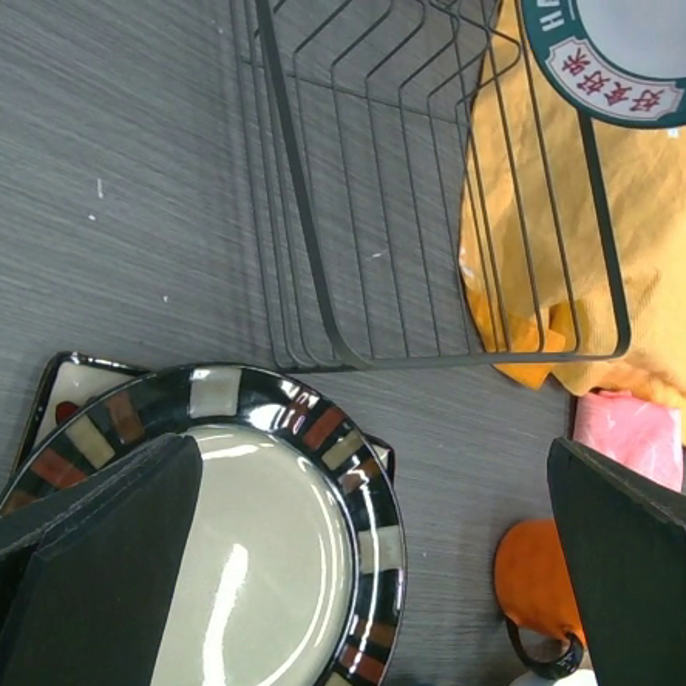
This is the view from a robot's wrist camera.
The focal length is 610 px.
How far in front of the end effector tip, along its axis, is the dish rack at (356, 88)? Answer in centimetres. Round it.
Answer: 37 cm or so.
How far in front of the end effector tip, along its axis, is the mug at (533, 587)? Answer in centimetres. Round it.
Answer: 7 cm or so.
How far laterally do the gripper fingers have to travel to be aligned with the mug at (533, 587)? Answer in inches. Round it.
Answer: My estimate is 4 in to the right.
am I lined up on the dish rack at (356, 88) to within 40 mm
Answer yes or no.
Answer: no
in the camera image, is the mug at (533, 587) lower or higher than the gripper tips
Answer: The mug at (533, 587) is lower in the camera image.
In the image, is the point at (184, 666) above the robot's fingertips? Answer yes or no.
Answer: No.
